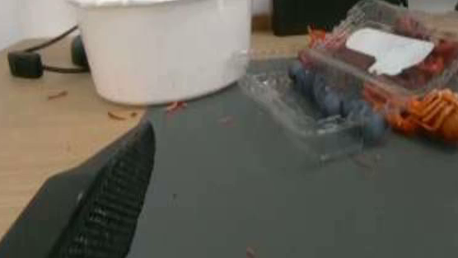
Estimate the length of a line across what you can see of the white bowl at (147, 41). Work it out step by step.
Physical span ≈ 18.3 cm
Edge pixels: (85, 48), (250, 30)
Span in the image = √((250 - 85)² + (48 - 30)²) = 166 px
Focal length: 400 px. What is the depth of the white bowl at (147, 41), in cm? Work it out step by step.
Depth = focal length · physical span / span in the image = 400 · 18.3 / 166 = 44.1 cm
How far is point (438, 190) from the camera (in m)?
0.275
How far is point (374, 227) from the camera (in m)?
0.246
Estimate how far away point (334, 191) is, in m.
0.283
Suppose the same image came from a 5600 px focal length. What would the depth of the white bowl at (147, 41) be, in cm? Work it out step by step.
Depth = focal length · physical span / span in the image = 5600 · 18.3 / 166 = 617.3 cm
